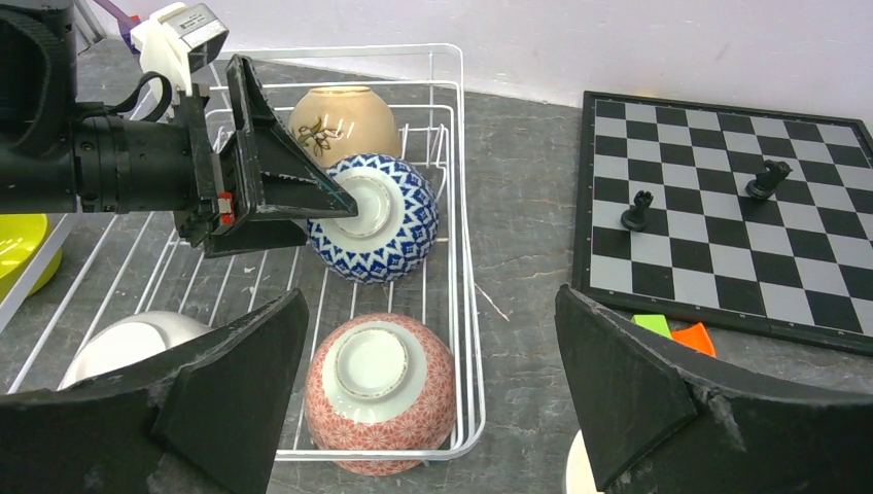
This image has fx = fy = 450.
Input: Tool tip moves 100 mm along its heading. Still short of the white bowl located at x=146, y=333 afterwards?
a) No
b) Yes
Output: a)
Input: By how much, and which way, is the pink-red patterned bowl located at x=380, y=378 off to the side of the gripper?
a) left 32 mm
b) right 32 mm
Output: a)
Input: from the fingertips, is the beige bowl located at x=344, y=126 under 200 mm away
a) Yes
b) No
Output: b)
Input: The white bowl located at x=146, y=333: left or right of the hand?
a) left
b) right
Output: a)
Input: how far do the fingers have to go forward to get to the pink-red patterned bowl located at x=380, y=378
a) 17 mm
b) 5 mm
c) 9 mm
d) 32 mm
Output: d)
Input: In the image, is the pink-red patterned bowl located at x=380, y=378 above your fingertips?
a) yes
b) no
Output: b)
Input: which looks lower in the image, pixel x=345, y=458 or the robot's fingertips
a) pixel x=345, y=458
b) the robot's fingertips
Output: a)
